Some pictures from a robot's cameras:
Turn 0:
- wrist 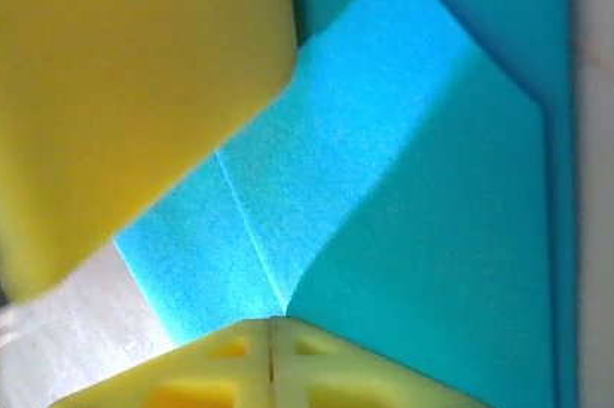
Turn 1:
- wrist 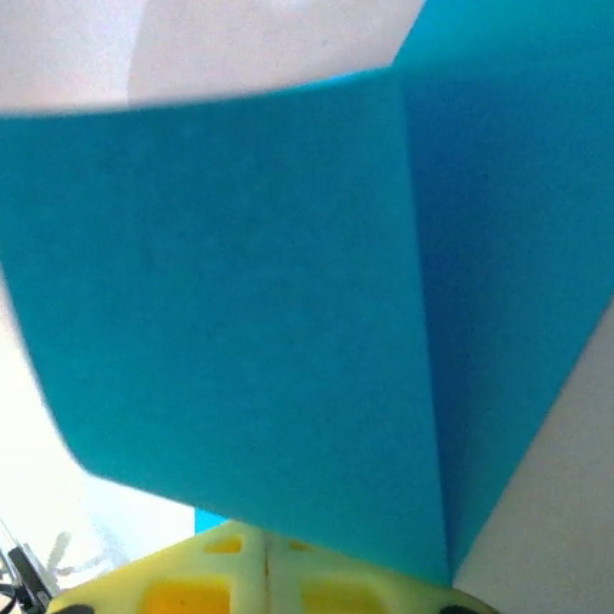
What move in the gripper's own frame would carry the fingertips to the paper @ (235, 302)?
The fingertips need to go 0.4 centimetres to the left, 4.9 centimetres up and 1.3 centimetres back.
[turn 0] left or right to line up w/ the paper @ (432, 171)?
Right, that's it.
